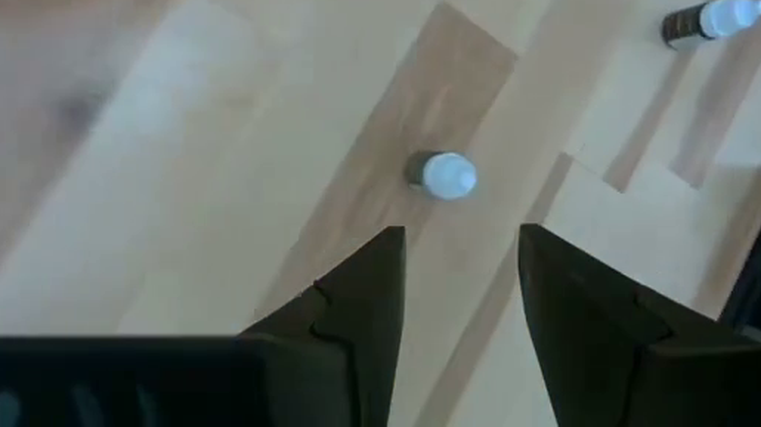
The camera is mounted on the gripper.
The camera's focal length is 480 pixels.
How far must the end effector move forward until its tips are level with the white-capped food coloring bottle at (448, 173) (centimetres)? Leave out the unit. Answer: 7.4
